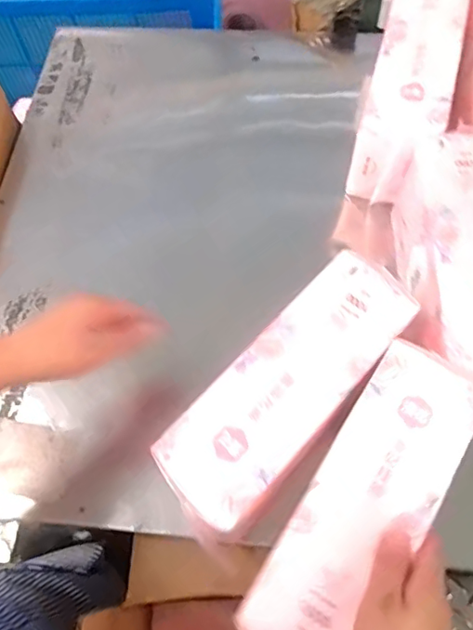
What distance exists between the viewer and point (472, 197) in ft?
1.661

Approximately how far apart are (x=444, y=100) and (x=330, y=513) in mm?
437

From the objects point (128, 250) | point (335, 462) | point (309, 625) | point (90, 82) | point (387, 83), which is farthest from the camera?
point (128, 250)

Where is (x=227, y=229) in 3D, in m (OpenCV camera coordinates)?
(-0.016, -0.146, 0.901)

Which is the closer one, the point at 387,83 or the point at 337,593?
the point at 337,593

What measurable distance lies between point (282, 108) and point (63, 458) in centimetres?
59.9

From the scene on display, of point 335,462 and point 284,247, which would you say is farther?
point 284,247

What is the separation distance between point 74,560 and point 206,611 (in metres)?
0.183

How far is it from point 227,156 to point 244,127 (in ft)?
0.173

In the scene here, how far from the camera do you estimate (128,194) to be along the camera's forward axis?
840mm

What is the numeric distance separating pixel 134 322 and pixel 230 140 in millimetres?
501

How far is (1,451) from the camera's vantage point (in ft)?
1.788

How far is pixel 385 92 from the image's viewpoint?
0.573 metres

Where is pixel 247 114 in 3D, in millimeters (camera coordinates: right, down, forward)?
(17, -312, 826)

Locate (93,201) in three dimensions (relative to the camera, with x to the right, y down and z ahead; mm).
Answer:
(-221, -176, 821)

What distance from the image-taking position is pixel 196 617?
0.609 metres

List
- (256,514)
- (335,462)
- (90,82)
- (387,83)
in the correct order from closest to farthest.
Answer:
1. (335,462)
2. (256,514)
3. (387,83)
4. (90,82)

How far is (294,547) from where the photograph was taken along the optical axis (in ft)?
1.254

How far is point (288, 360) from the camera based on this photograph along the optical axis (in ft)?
1.459

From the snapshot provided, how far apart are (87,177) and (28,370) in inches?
18.85

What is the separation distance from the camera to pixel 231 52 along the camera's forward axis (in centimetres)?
81.0

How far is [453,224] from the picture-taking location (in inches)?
19.47
